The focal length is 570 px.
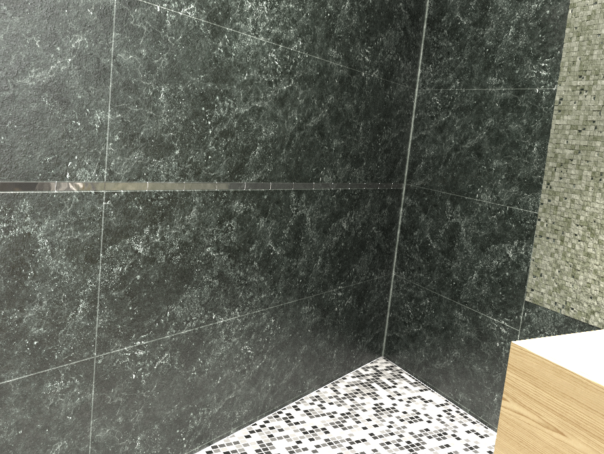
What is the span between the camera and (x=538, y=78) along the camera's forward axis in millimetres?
2447

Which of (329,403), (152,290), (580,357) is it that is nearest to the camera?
(580,357)

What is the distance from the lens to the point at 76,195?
1775 mm

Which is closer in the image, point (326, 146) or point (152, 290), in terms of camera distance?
point (152, 290)

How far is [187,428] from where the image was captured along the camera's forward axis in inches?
90.7

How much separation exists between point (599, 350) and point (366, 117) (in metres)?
1.64

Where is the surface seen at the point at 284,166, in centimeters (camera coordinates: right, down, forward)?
(-7, -26, 247)

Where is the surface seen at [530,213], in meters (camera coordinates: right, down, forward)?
(1.03, -0.06, 2.47)

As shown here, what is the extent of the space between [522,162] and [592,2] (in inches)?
28.6

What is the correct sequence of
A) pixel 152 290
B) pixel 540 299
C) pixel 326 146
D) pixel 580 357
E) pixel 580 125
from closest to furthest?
pixel 580 357 → pixel 152 290 → pixel 580 125 → pixel 540 299 → pixel 326 146

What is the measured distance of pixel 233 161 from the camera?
2232 millimetres

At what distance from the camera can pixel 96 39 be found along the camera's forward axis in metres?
1.73

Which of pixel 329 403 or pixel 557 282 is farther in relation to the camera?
pixel 329 403

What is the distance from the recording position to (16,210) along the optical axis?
165cm

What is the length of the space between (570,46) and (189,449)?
2.26 m

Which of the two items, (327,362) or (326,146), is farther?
(327,362)

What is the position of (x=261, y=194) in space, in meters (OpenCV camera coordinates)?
(-0.16, -0.13, 2.39)

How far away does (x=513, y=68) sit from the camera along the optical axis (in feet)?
8.48

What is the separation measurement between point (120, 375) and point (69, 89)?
3.03 ft

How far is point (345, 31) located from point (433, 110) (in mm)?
759

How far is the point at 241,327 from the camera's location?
2.44m

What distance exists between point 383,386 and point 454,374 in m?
0.40

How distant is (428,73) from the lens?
317 cm
